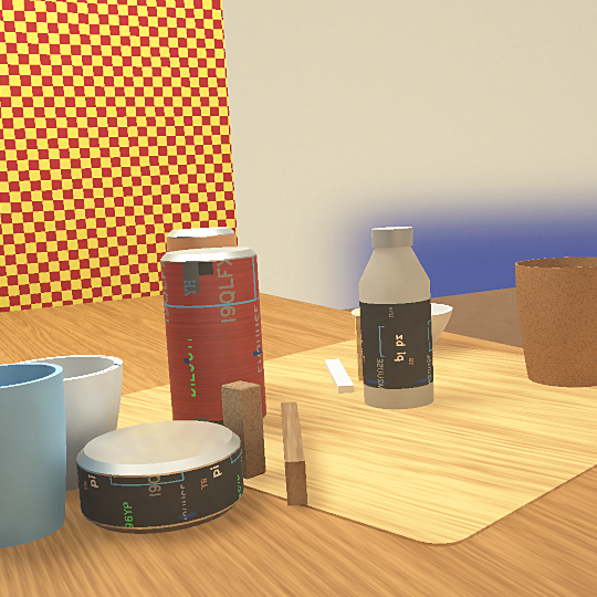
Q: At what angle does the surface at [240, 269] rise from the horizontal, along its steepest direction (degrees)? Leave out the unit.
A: 90
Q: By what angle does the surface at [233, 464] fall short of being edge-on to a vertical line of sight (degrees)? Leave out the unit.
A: 0
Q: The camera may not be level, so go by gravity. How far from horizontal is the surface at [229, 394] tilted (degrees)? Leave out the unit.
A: 89
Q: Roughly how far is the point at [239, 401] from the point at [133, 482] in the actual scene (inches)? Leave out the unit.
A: 3
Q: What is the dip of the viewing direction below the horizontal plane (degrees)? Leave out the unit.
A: 7
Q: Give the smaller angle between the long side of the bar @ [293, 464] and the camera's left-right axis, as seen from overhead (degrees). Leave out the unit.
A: 88
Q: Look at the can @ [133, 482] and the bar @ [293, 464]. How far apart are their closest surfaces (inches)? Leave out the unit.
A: 1
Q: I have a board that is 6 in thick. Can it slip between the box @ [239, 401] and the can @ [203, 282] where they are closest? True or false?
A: false
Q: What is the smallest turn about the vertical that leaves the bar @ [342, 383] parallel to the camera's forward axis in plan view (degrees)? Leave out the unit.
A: 4
